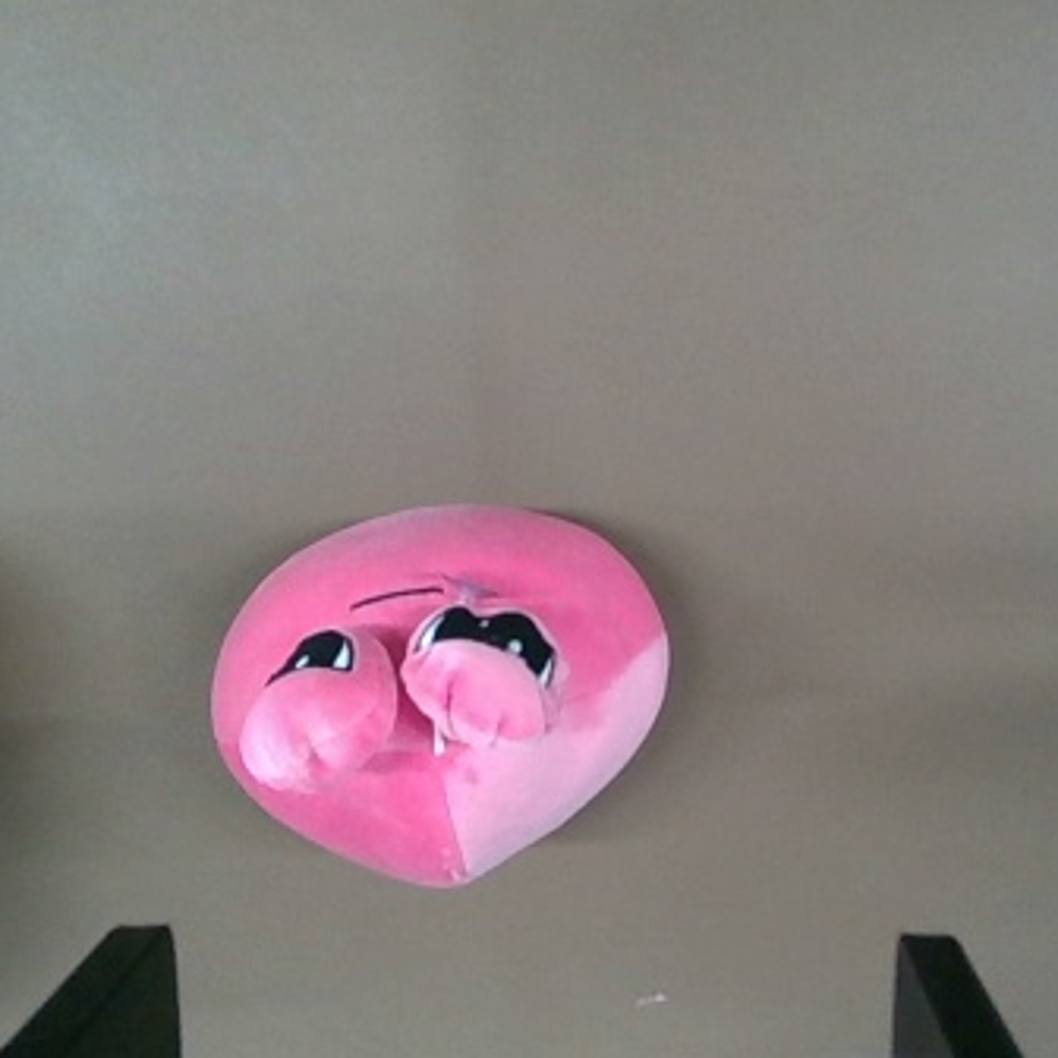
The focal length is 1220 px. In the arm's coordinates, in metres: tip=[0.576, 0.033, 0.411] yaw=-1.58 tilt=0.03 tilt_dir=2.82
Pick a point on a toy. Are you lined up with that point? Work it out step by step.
Toy: at (439, 681)
Where the gripper would land: (605, 542)
Error right in the image ≈ -0.052 m
Error up in the image ≈ -0.024 m
Image right, in the arm's axes = (cos(yaw), sin(yaw)) = (cos(-1.58), sin(-1.58)) = (-0.009, -1.000)
Image up, in the arm's axes = (-sin(yaw), cos(yaw)) = (1.000, -0.009)
Move = error right × image right + error up × image up = -0.052 × (-0.009, -1.000) + (-0.024) × (1.000, -0.009) = (-0.024, 0.052) m
New position = tip + move = (0.576, 0.033) + (-0.024, 0.052) = (0.552, 0.085) m
Length of the move = √((-0.024)² + 0.052²) = 0.057 m
Lined up (within 0.02 m)? 0.057 ≥ 0.02, so no
